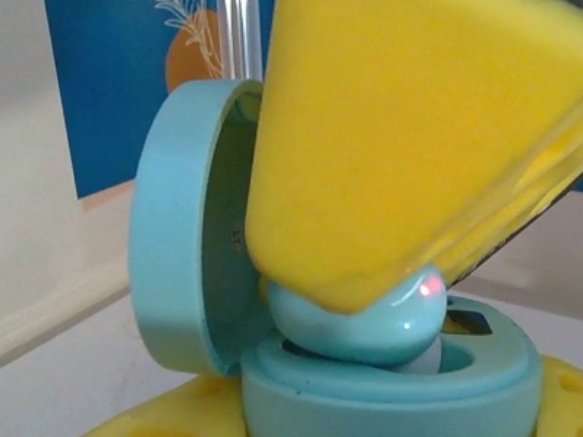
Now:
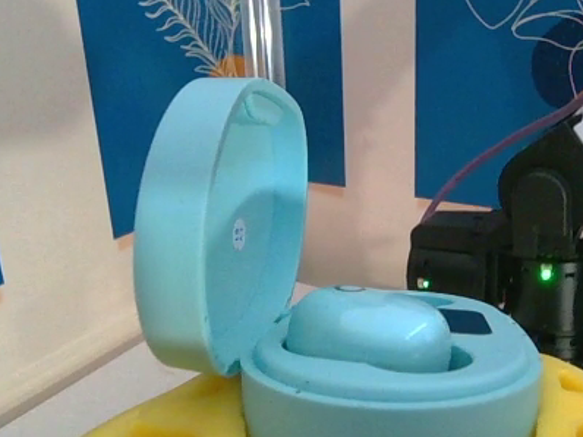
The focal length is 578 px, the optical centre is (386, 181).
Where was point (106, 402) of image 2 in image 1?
[69, 367]
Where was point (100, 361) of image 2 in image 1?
[63, 325]
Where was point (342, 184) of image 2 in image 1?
hidden
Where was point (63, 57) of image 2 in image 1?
[20, 2]
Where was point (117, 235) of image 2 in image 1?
[82, 194]
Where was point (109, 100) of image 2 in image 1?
[71, 51]
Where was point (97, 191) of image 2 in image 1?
[59, 147]
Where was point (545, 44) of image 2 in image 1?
hidden
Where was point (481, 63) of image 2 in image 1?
hidden
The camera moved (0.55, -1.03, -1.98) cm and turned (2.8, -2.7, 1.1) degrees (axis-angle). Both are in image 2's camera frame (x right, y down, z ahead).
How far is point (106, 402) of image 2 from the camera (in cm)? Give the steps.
In image 1: (69, 367)
Lens distortion: small
Corrected for the turn = (69, 367) rotated by (-2.8, 2.7, -1.1) degrees = (102, 400)
Shift in x = 102 - 106 = -4 px, too small to triangulate
Depth ≈ 57.7 cm
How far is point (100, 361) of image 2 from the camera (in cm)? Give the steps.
In image 1: (63, 325)
Lens distortion: small
Corrected for the turn = (63, 325) rotated by (-2.8, 2.7, -1.1) degrees = (97, 357)
Shift in y = 357 - 361 = -4 px, too small to triangulate
Depth ≈ 65.8 cm
